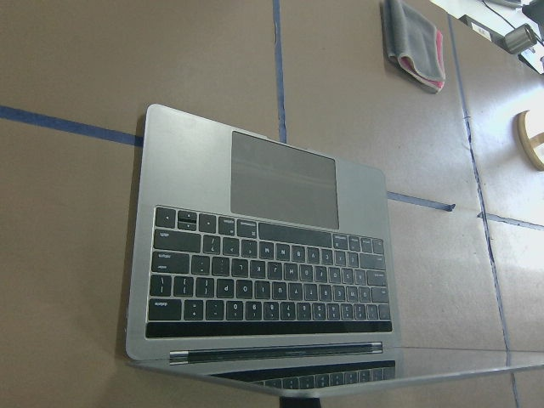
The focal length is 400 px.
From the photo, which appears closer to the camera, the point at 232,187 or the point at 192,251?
the point at 192,251

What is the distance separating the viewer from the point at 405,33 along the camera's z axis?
59.7cm

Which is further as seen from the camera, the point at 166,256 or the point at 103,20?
the point at 103,20

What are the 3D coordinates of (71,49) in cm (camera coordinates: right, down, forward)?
(-16.9, -13.2, 33.3)

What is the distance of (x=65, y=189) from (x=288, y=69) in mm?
290

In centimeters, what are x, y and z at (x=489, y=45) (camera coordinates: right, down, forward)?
(46.3, -34.4, 84.1)

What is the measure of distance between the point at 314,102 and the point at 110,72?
238 millimetres

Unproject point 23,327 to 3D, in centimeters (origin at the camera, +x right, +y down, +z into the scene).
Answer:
(-16.9, 8.2, 26.7)

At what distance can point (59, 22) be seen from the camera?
0.33 meters

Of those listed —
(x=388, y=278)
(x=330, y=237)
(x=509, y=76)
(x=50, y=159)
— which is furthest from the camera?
(x=509, y=76)

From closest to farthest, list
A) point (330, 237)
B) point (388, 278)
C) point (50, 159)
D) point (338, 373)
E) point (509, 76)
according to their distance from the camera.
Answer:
point (338, 373), point (50, 159), point (330, 237), point (388, 278), point (509, 76)

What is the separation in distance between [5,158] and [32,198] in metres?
0.03

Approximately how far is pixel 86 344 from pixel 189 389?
0.09 m

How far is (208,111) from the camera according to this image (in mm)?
395

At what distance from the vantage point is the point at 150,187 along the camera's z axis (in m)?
0.33

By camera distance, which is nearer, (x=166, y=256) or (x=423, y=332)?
(x=166, y=256)

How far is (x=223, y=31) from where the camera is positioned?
433 mm

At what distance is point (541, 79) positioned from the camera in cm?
97.0

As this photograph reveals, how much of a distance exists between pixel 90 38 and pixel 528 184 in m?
0.79

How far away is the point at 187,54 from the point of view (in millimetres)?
398

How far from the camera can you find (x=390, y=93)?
583 millimetres

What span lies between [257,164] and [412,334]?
28.0 centimetres

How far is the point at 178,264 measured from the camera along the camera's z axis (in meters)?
0.33
